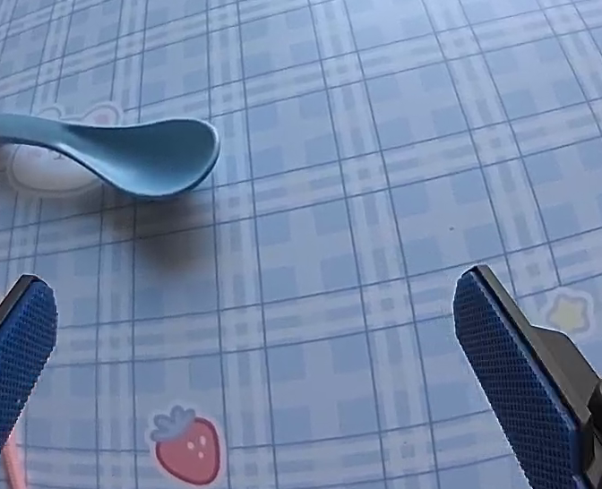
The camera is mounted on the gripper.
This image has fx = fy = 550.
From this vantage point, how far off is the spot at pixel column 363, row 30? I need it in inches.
8.9
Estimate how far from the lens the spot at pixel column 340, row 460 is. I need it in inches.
6.7
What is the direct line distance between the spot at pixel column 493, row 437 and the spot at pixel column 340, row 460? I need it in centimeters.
4.8
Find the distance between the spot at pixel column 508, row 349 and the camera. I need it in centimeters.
9.3
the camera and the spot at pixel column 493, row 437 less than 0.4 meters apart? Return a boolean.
true
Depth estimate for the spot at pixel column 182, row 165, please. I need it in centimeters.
20.4
